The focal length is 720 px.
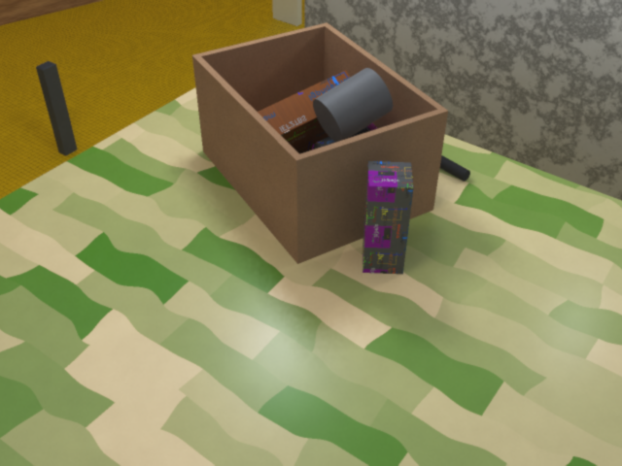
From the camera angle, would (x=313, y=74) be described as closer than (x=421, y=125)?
No

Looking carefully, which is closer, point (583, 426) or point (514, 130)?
point (583, 426)

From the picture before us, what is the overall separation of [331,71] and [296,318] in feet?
1.969

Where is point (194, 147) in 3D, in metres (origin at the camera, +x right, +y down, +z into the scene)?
(-0.245, -0.182, 1.531)

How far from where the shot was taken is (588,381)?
3.495ft

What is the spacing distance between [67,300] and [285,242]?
37.4 centimetres

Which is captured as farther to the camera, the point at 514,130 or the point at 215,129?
the point at 514,130

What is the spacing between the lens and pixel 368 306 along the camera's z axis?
1182 mm

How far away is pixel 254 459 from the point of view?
0.968 metres

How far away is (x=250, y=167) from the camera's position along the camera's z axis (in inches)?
51.31

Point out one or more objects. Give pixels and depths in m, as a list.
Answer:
- mug (353,105): 1.219 m
- box (387,216): 1.157 m

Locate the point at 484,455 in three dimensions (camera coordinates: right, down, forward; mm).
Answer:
(236, 303, 970)

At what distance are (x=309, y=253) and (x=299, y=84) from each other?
446 millimetres

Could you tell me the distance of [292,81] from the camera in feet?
4.973

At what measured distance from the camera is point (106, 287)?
1213mm

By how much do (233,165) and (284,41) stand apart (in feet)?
0.925

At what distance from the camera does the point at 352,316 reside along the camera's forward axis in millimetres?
1164

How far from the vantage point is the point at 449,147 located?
5.046ft
